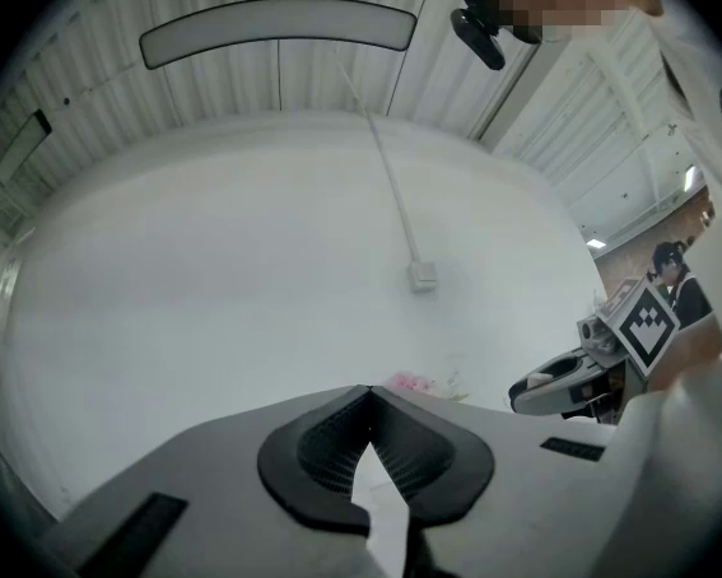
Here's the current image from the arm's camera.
closer one (the surface at <495, 171>, the surface at <248, 219>) - the surface at <248, 219>
closer one (the surface at <518, 176>, the surface at <417, 248>) - the surface at <417, 248>
closer one (the surface at <507, 339>, the surface at <522, 189>) - the surface at <507, 339>
lens-to-surface at <269, 195> distance - 66.4 centimetres
measured distance the surface at <518, 176> to the surface at <417, 248> - 144.0 centimetres
